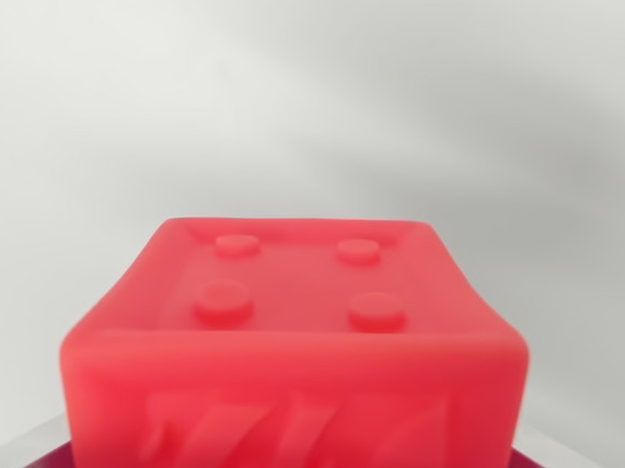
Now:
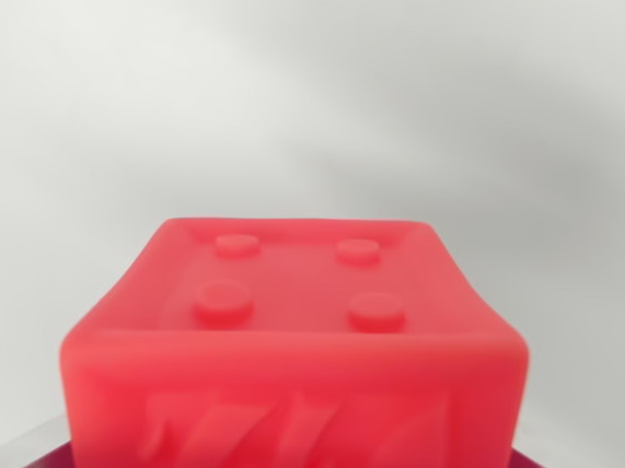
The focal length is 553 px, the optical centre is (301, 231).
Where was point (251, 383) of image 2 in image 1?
moved
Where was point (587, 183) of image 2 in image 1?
[479, 83]
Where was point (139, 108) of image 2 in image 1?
[24, 37]
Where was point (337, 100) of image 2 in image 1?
[220, 13]
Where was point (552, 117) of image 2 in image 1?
[436, 17]
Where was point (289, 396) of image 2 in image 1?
moved
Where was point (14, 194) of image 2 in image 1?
out of view
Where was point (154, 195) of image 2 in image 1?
[50, 125]
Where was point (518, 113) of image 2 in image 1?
[402, 15]
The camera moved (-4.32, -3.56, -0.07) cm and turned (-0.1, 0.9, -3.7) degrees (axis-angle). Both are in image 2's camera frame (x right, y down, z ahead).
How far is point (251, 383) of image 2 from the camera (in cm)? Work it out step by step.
Same point in image 1: it moved, so can't triangulate
Depth by eye ≈ 6.7 cm
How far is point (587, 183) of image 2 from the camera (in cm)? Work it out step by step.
Same point in image 1: (479, 83)
Lens distortion: small
Without the rotation = (479, 83) rotated by (0.1, -0.9, 3.7) degrees = (479, 94)
Parallax in x = 479 - 587 = -108 px
Pixels from centre = 479 - 301 = 178 px
Depth = (focal length * move right - pixels from centre * move ahead) / parallax = (553 * (-4.32) - 178 * (-0.07)) / (-108) = (-2388.96 - (-12.46)) / (-108) = -2376.5 / (-108) = 22.0 cm
